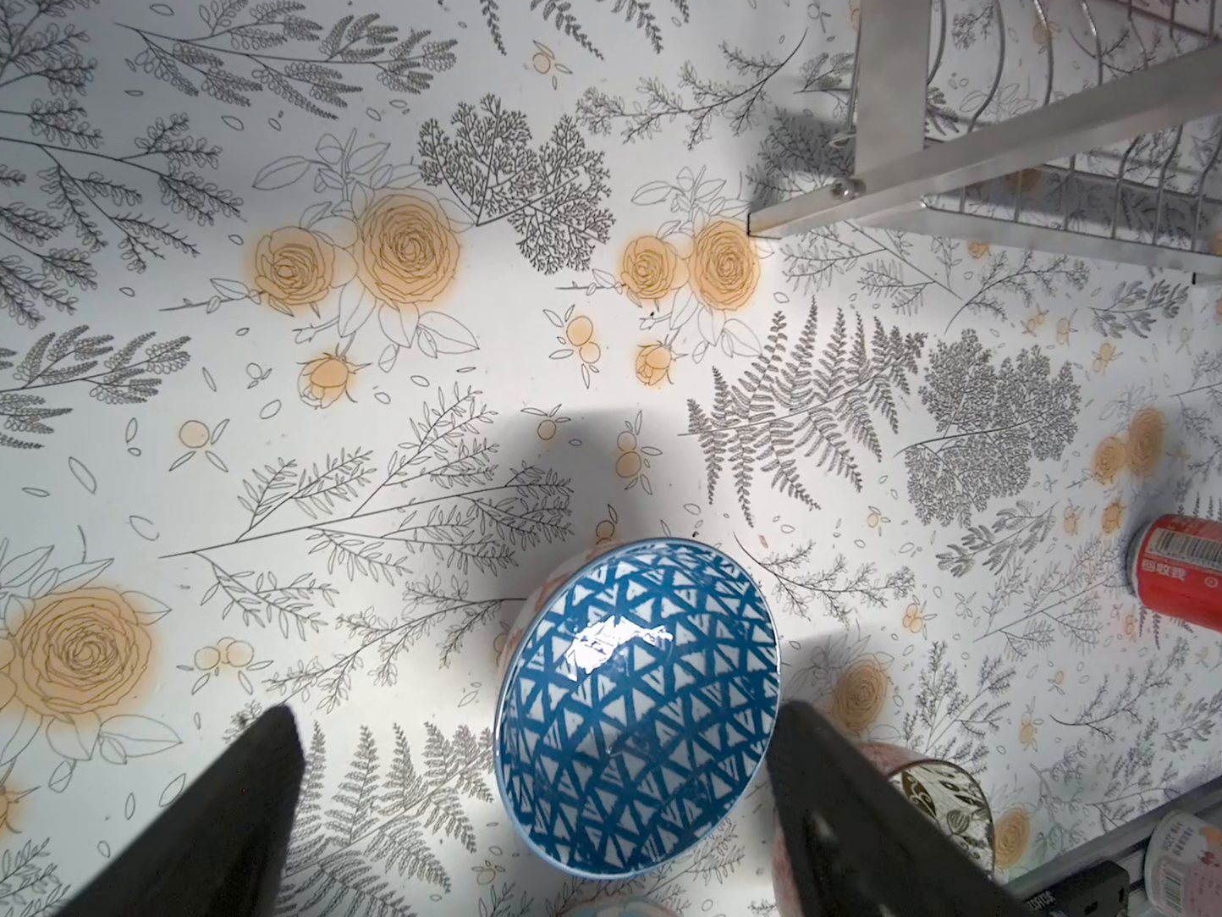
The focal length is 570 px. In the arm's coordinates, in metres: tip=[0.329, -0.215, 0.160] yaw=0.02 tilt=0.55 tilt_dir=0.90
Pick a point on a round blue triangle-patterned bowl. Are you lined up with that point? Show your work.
Round blue triangle-patterned bowl: pixel (642, 675)
Spot straight below the gripper: (399, 523)
Offset right in the picture ≈ 0.105 m
Offset up in the picture ≈ -0.070 m
Picture right, in the arm's axes = (cos(yaw), sin(yaw)) = (cos(0.02), sin(0.02)) = (1.000, 0.020)
Picture up, in the arm's axes = (-sin(yaw), cos(yaw)) = (-0.020, 1.000)
Move = offset right · picture right + offset up · picture up = 0.105 · (1.000, 0.020) + (-0.070) · (-0.020, 1.000) = (0.106, -0.068) m
Target = tip + move = (0.329, -0.215) + (0.106, -0.068) = (0.435, -0.283) m
Distance to move = √(0.106² + (-0.068)²) = 0.126 m
Lined up (within 0.02 m)? 0.126 ≥ 0.02, so no
